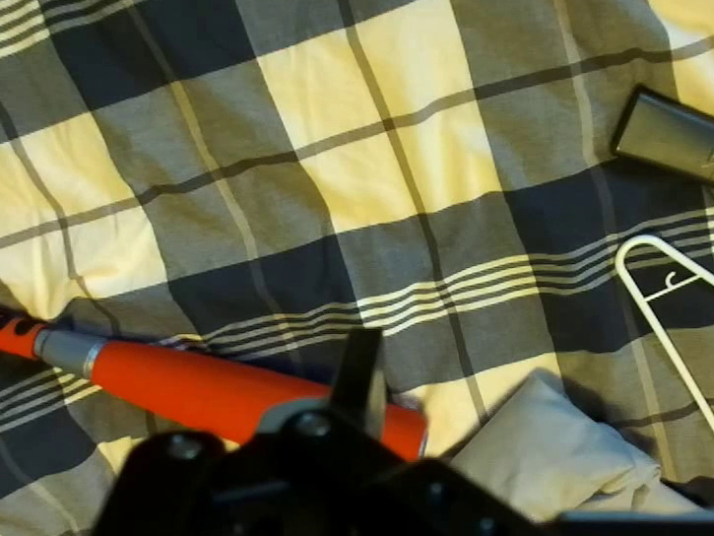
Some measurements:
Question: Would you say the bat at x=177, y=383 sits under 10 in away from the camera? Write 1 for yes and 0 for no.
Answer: 0

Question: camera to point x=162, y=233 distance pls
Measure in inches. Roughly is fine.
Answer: It's about 25 in away.

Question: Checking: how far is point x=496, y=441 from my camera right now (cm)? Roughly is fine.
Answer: Its depth is about 62 cm.

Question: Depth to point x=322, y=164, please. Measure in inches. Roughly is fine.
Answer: 23 in.

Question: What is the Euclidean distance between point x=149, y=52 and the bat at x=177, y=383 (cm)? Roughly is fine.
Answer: About 28 cm, straight-line.

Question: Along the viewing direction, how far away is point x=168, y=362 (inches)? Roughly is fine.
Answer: Roughly 26 in.

